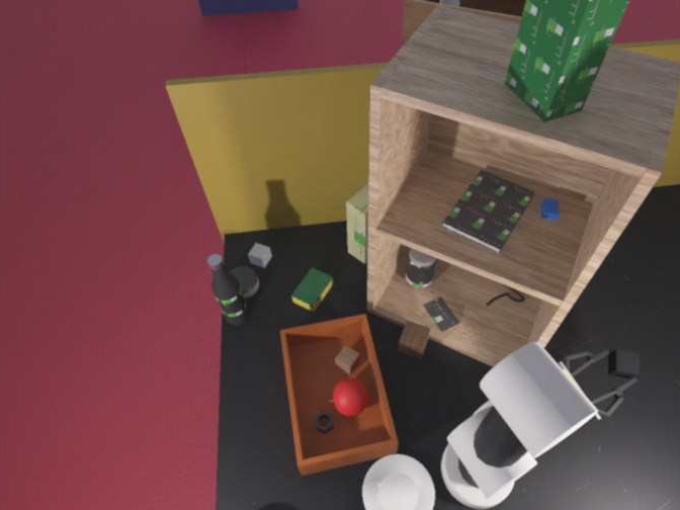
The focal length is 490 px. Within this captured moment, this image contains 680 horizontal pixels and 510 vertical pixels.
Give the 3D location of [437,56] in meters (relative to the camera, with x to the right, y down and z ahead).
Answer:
(0.151, -0.306, 0.743)

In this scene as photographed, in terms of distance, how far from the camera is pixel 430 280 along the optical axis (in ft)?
4.01

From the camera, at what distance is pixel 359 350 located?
1157mm

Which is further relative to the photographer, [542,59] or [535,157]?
[535,157]

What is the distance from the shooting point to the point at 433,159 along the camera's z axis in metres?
1.06

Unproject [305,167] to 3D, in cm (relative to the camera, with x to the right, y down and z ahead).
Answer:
(-8.6, -21.9, 122.7)

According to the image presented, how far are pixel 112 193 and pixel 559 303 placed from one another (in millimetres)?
2220

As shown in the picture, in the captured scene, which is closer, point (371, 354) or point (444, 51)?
point (444, 51)

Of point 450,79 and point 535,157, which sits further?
point 535,157

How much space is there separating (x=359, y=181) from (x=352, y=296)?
0.30m

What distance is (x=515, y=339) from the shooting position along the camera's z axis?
114.2cm

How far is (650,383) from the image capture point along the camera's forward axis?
108.0 cm

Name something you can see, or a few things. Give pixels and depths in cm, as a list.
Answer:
- jar (420, 268): 117.0 cm
- block (414, 339): 110.8 cm
- nut (322, 416): 105.4 cm

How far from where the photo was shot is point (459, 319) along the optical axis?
1181 millimetres

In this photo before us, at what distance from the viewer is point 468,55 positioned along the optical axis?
0.74 meters

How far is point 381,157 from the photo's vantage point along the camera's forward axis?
82.0 centimetres

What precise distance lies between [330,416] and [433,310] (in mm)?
362

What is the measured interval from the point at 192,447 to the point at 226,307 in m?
0.80
